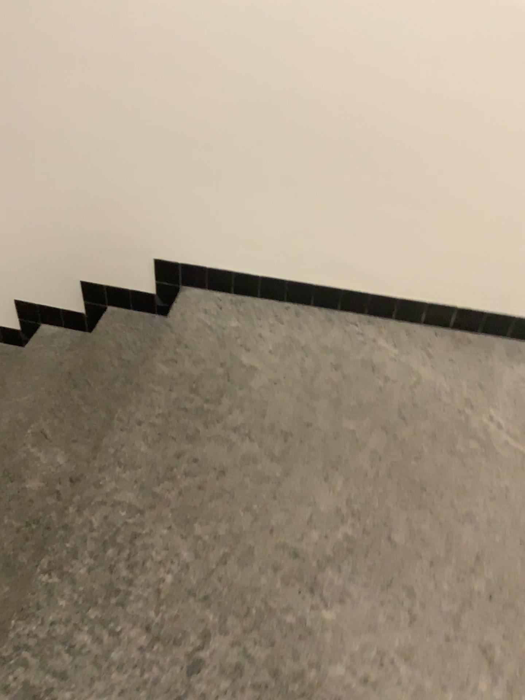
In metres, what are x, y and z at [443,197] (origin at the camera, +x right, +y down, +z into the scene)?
(0.55, -0.44, 1.77)

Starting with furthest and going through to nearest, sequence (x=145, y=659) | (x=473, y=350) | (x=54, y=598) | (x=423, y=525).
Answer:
(x=473, y=350), (x=423, y=525), (x=54, y=598), (x=145, y=659)

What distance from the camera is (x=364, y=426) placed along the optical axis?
1.71 metres

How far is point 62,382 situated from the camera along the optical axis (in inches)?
79.2

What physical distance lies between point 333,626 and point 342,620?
2 centimetres

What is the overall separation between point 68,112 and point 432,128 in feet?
3.63

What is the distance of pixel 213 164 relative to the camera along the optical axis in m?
1.84

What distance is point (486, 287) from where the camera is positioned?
1949 millimetres

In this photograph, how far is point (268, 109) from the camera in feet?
5.59

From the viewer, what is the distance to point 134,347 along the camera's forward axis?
7.02 ft

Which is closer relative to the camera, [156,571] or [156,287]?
[156,571]

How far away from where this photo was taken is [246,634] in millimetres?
1237

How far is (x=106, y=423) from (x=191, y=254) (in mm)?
668

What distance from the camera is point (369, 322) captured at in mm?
2070

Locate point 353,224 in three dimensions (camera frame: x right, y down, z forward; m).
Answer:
(0.30, -0.38, 1.89)

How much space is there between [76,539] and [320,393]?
803mm

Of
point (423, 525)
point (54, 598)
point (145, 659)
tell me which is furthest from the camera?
point (423, 525)

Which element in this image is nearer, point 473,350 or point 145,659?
point 145,659

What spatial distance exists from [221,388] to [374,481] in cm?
54

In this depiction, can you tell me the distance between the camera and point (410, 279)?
78.1 inches

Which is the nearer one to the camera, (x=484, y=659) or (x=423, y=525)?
(x=484, y=659)

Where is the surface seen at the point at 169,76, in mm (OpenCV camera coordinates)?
(-267, -773, 1694)

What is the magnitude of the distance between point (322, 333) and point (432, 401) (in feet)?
1.44
